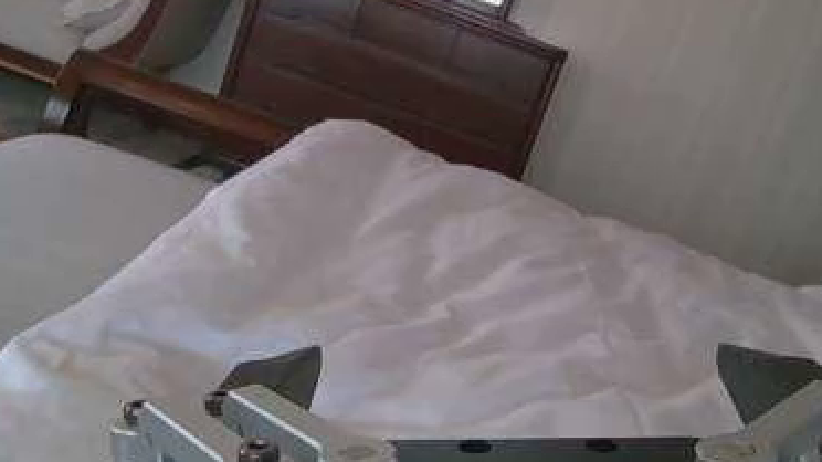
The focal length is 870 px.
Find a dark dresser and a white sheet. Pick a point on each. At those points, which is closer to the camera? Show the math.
Dark dresser: pixel (334, 43), depth ≈ 313.5 cm
White sheet: pixel (473, 308), depth ≈ 95.3 cm
Depths: 95.3 < 313.5
Closer to the camera: white sheet
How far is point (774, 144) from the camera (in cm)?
372.2
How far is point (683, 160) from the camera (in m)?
3.729
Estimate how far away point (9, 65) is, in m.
2.894
